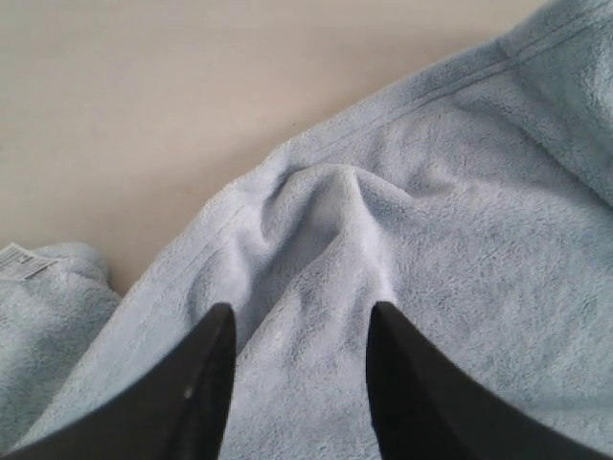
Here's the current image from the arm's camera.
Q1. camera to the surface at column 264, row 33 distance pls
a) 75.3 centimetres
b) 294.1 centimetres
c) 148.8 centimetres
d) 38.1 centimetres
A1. d

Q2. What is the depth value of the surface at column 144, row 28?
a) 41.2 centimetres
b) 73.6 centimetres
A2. a

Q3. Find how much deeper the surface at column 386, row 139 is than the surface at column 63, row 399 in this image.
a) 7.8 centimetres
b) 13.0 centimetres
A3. a

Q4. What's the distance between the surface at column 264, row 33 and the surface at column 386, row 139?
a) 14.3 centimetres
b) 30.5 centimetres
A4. a

